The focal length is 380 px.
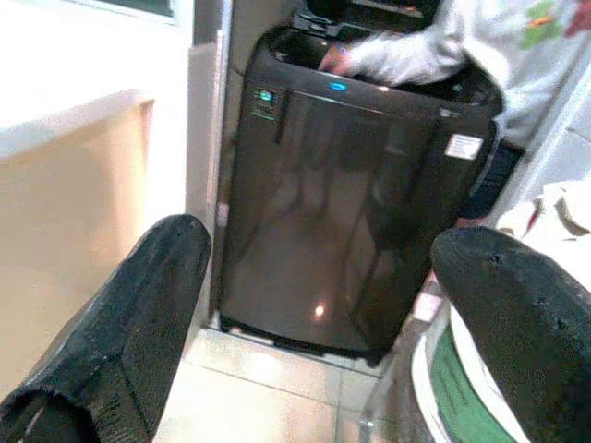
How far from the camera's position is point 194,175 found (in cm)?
71.2

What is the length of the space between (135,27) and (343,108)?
1.217 ft

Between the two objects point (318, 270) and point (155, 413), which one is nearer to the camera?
point (155, 413)

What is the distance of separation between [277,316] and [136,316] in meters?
0.95

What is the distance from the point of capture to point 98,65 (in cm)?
61.4

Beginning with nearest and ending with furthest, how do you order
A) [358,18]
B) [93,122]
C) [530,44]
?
[93,122] → [530,44] → [358,18]

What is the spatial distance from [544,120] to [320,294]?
0.60 m

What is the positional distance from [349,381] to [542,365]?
3.404 feet

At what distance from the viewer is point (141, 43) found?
60.3 cm

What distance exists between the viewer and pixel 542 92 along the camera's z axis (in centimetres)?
69.8

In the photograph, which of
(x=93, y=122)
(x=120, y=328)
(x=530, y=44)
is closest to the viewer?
(x=120, y=328)

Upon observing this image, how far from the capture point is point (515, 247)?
0.08 m

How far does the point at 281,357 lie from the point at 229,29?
819 mm

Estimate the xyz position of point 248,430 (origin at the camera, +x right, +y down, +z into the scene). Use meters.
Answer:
(-0.110, 0.497, 0.866)

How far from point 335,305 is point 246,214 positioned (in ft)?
1.07

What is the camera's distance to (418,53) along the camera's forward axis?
73.9 cm

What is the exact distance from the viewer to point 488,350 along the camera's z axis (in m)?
0.08

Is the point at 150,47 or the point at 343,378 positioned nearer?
the point at 150,47

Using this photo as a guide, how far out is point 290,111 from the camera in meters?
0.70

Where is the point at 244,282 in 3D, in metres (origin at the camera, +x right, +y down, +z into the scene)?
(-0.131, 0.166, 0.944)

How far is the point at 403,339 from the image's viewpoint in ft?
3.10

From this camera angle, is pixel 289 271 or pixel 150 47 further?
pixel 289 271

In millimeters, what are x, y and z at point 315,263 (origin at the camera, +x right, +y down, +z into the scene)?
(45, 110, 883)
